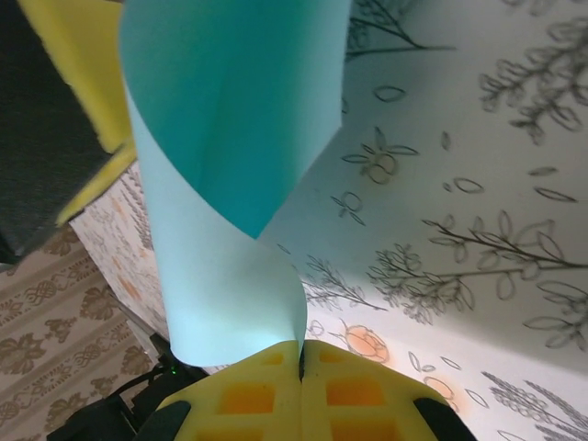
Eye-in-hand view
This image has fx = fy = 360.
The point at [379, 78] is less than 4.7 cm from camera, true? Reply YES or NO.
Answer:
NO
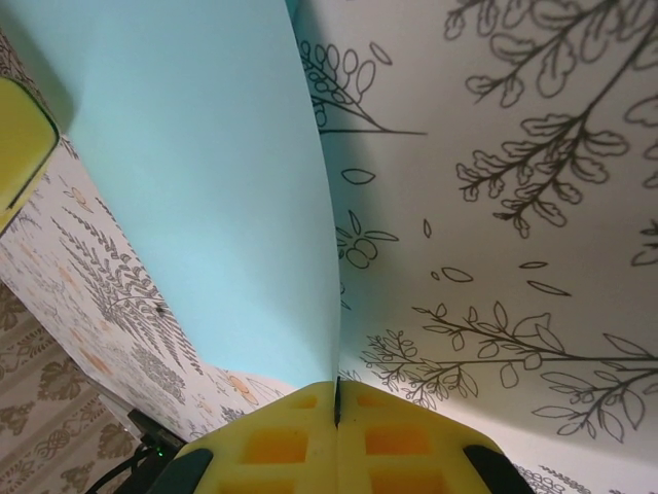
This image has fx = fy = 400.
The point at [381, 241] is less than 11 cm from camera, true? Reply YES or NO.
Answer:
YES
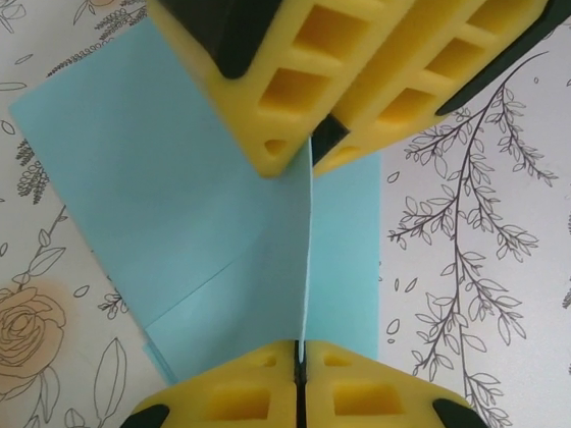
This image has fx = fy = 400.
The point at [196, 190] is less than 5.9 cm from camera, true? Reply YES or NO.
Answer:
NO
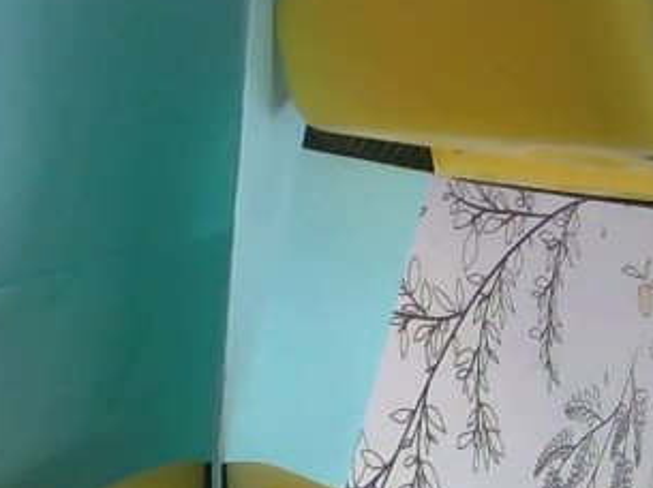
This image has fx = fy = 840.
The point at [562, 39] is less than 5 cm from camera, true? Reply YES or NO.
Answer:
NO
